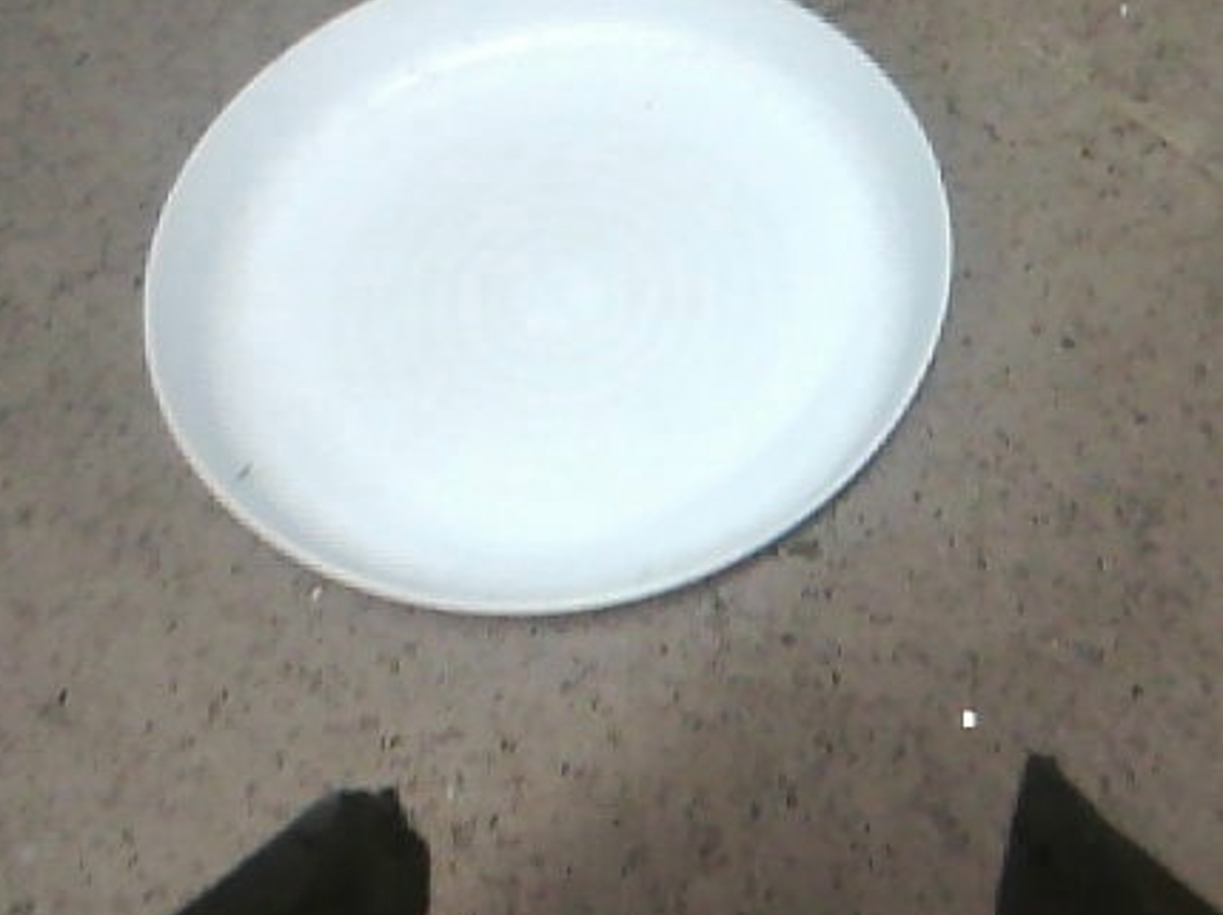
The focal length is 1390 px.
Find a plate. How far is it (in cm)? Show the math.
Location: (548, 280)
Edges: (146, 283), (947, 283)
Span in pixels = 947 - 146 = 801 px
True span ~ 18.2 cm
Depth = focal length * true span / span in pixels = 1390 * 18.2 / 801 = 31.6 cm
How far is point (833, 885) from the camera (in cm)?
27.4
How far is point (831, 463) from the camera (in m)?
0.300
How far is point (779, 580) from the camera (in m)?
0.302
